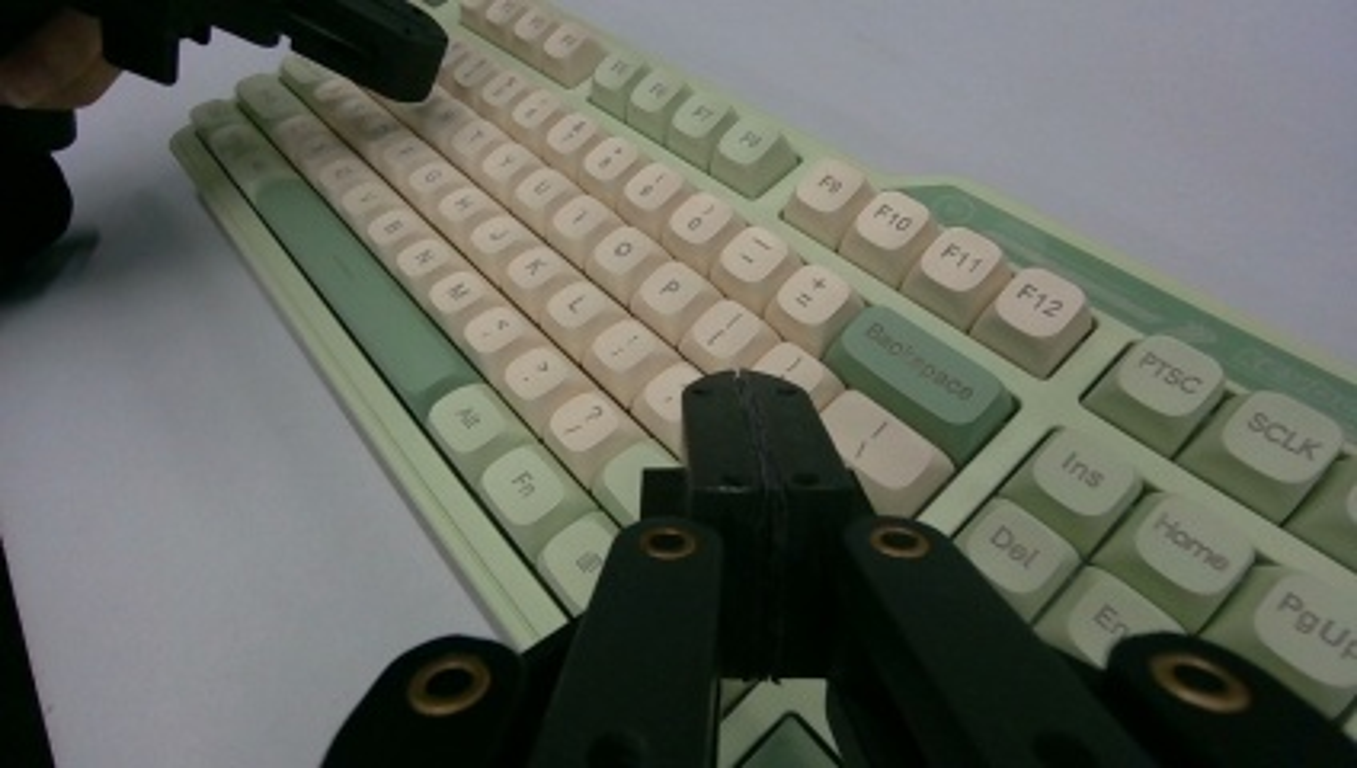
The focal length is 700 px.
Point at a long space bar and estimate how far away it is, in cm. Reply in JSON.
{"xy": [344, 289], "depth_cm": 18.9}
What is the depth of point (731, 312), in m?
0.160
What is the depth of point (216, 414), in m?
0.206
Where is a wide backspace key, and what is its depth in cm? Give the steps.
Location: (920, 382)
Endpoints: (849, 325), (992, 434)
Size in pixels = √((992 − 849)² + (434 − 325)²) = 180 px
Actual size ≈ 3.6 cm
Distance from the camera = focal length × actual size ÷ size in pixels = 700 × 3.6 ÷ 180 = 14.0 cm
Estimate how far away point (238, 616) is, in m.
0.168
